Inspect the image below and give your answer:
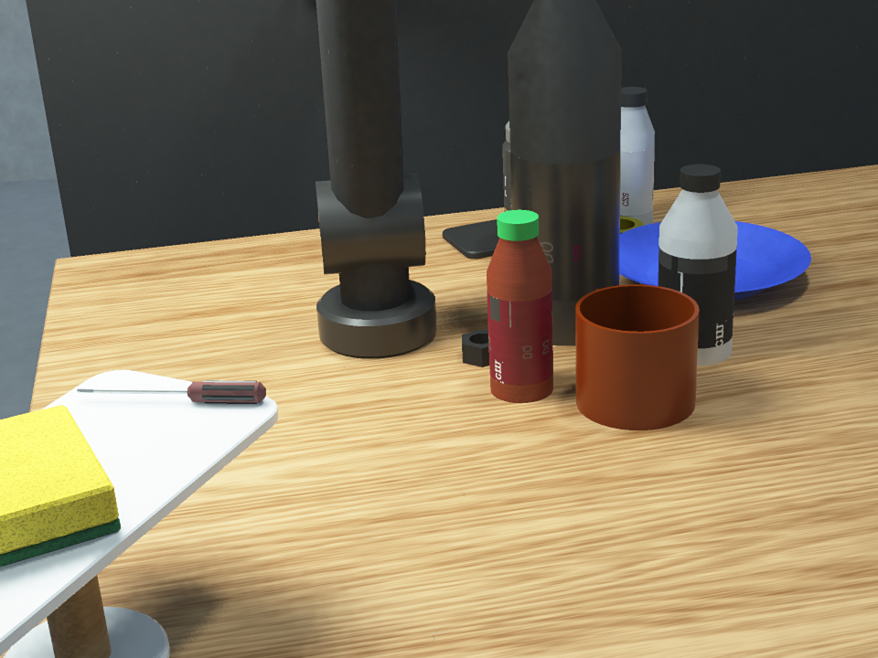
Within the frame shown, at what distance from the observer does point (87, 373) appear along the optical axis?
1063 millimetres

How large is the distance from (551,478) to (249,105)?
0.808 metres

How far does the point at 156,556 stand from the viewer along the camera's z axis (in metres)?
0.815

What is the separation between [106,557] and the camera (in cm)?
61.5

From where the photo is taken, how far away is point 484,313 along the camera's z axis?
3.727 feet

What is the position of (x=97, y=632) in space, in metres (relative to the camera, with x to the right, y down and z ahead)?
(-0.184, 0.163, 0.700)

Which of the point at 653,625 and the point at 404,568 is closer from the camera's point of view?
the point at 653,625

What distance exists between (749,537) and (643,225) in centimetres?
55.7

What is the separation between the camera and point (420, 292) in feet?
3.588

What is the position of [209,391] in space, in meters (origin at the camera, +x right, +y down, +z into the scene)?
(-0.131, 0.036, 0.743)

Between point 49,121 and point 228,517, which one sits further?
point 49,121

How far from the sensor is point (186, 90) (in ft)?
4.959

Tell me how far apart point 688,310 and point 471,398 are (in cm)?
17.5

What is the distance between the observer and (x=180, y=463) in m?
0.688

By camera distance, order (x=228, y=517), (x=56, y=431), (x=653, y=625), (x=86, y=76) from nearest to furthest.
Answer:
(x=56, y=431) < (x=653, y=625) < (x=228, y=517) < (x=86, y=76)

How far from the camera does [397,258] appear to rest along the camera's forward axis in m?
1.043

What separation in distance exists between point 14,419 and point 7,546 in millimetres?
100
